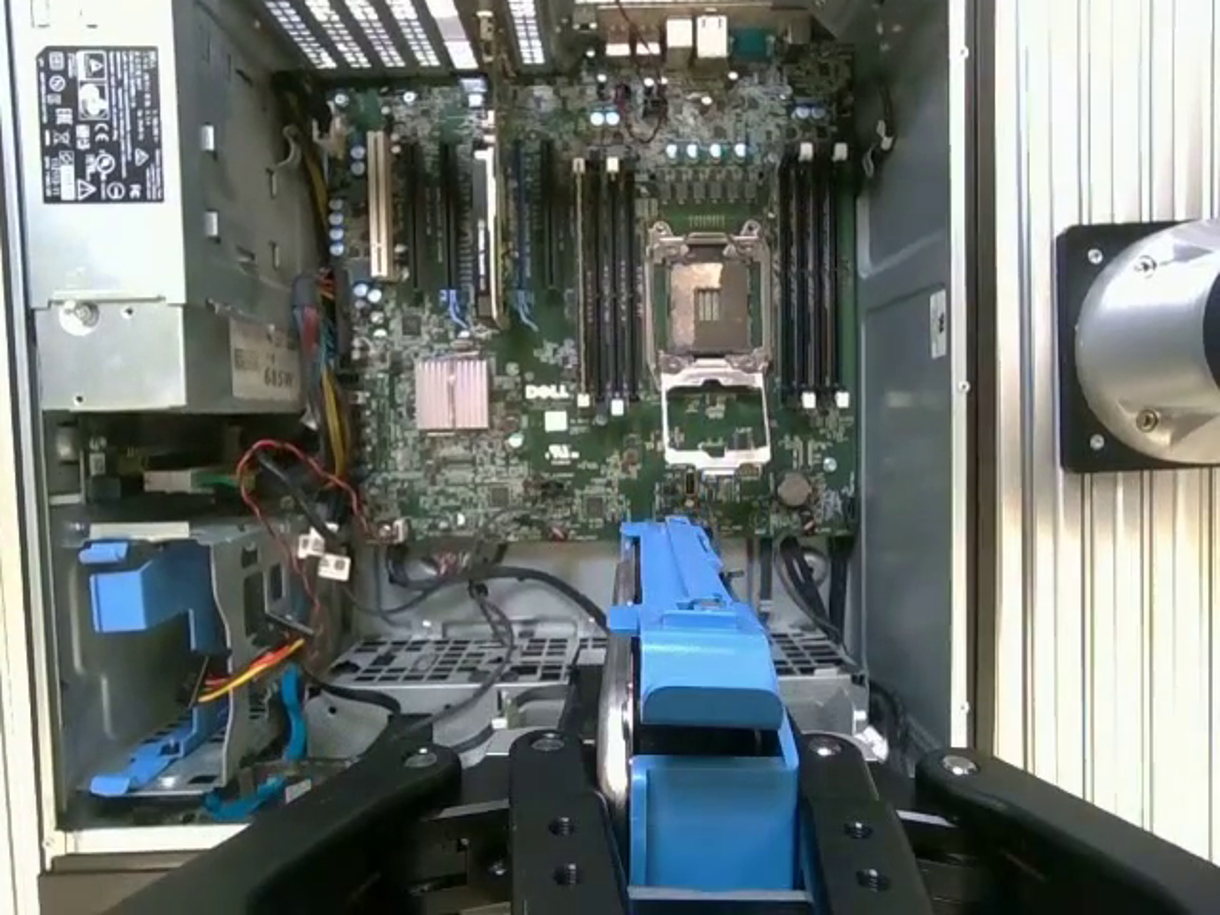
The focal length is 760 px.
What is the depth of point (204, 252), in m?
0.333
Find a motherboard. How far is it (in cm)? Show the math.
Location: (595, 262)
Endpoints: (343, 297), (853, 288)
Size in the image = sqrt((853 - 343)**2 + (297 - 288)**2) = 510 px
Actual size ~ 31.5 cm
Distance from the camera = focal length * actual size / size in the image = 760 * 31.5 / 510 = 46.9 cm
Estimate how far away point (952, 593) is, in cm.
32.8
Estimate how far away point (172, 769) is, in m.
0.353
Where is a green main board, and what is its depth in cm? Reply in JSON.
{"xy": [557, 467], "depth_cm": 47.0}
